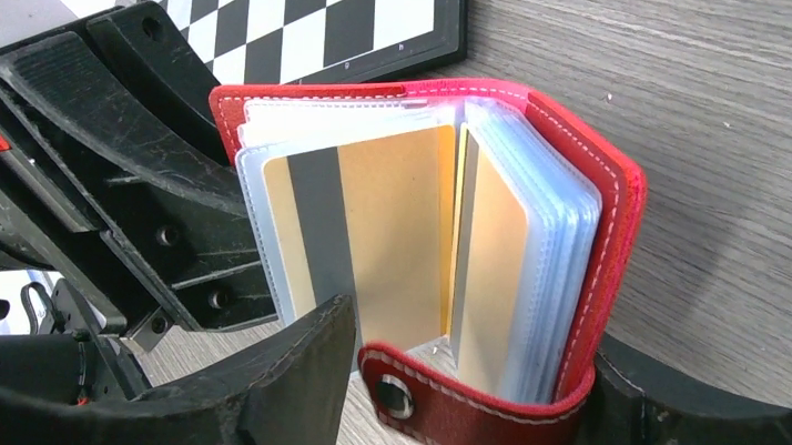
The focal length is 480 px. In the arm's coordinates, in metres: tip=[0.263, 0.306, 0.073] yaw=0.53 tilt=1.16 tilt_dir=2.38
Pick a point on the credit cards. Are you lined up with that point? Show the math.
Credit cards: pixel (395, 228)
Going straight down, the gripper lands at: (450, 310)
Error right in the picture: about -0.002 m
Error up in the picture: about 0.021 m
Picture right, in the arm's axes = (cos(yaw), sin(yaw)) = (cos(0.53), sin(0.53)) = (0.863, 0.506)
Picture up, in the arm's axes = (-sin(yaw), cos(yaw)) = (-0.506, 0.863)
Move = error right * picture right + error up * picture up = -0.002 * (0.863, 0.506) + 0.021 * (-0.506, 0.863) = (-0.012, 0.017) m
New position = tip + move = (0.263, 0.306) + (-0.012, 0.017) = (0.251, 0.323) m
Length of the move = sqrt((-0.012)^2 + 0.017^2) = 0.021 m
Lined up (within 0.02 m)? 0.021 >= 0.02, so no
